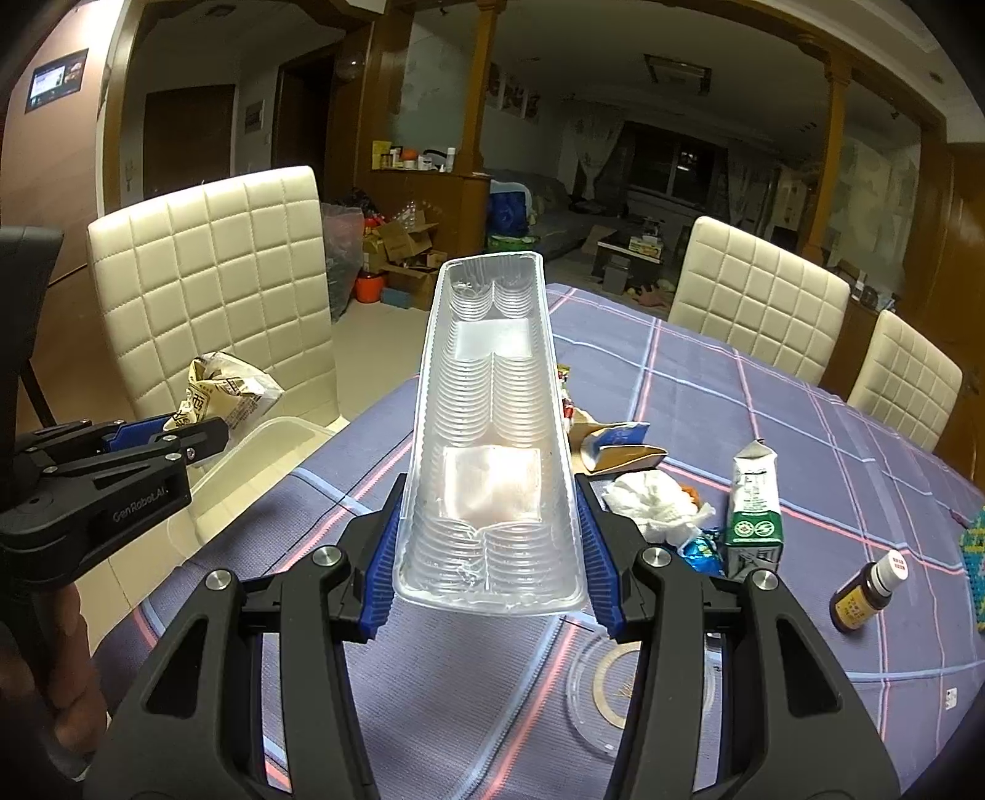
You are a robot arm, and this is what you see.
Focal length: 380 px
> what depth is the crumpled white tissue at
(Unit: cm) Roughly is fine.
22 cm
